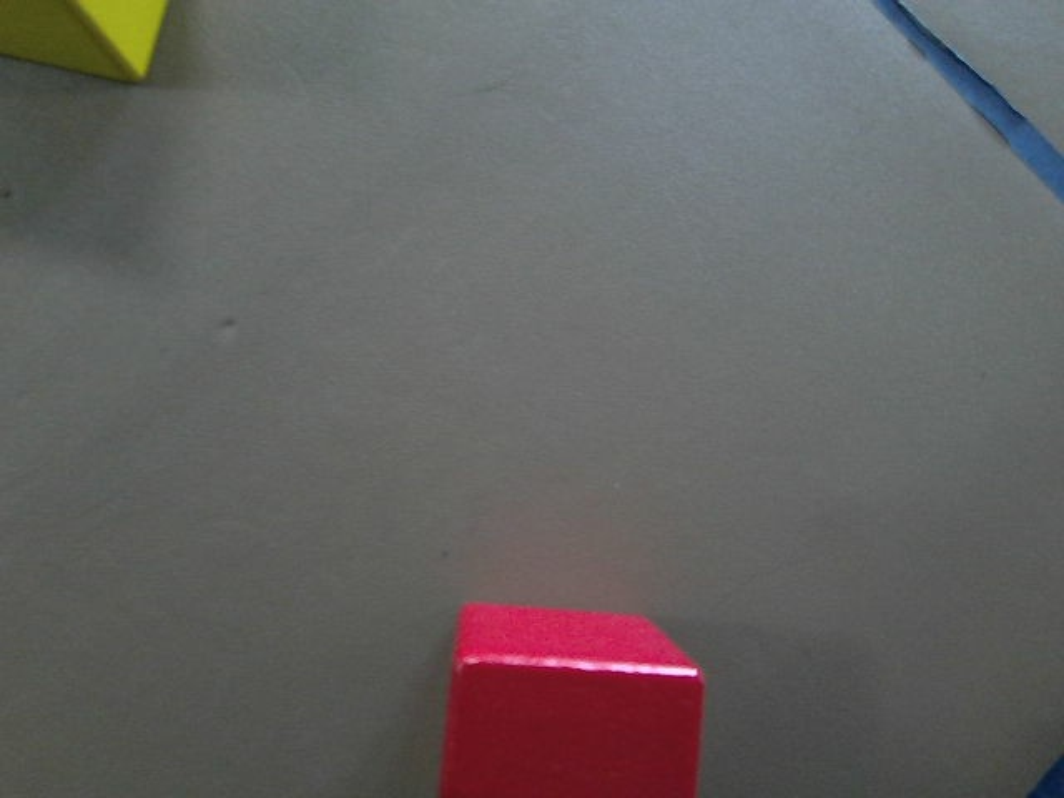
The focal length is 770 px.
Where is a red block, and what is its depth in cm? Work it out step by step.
Pixel: (574, 705)
Endpoints: (449, 699), (700, 718)
Span in pixels = √((700 - 449)² + (718 - 699)²) = 252 px
Actual span ≈ 4.9 cm
Depth = focal length · actual span / span in pixels = 770 · 4.9 / 252 = 15.0 cm
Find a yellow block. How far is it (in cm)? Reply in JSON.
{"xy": [97, 37], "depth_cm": 17.6}
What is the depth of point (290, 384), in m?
0.197
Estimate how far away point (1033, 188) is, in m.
0.219
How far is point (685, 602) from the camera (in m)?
0.202
